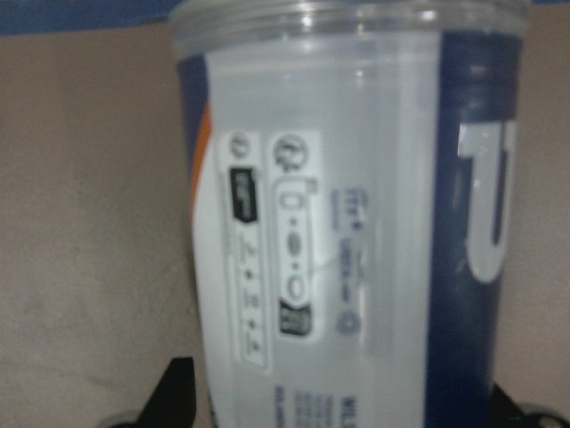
Give me the range from the camera to the spot at (551,13).
[A] 3.2 inches
[B] 1.2 inches
[C] 2.0 inches
[D] 5.2 inches
Answer: D
please estimate depth for the spot at (354,37)
[A] 4.0 inches
[B] 2.4 inches
[C] 6.5 inches
[D] 10.7 inches
Answer: B
From the camera's point of view, is the spot at (288,104) more than 2 inches away?
[A] No
[B] Yes
Answer: B
How far from the camera would you say the spot at (225,292) is?
[A] 6.8 inches
[B] 3.2 inches
Answer: B
